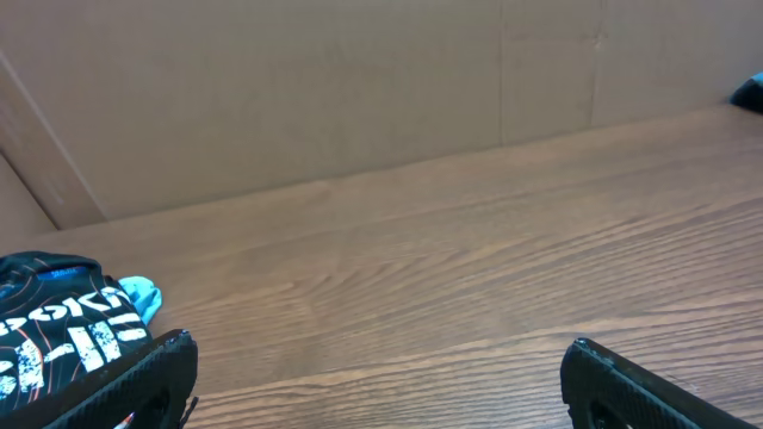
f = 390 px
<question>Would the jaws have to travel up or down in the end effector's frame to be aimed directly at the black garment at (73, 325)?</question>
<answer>down</answer>
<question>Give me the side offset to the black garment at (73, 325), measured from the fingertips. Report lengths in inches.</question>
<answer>9.7 in left</answer>
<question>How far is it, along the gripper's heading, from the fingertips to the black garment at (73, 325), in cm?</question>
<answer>16.4 cm</answer>
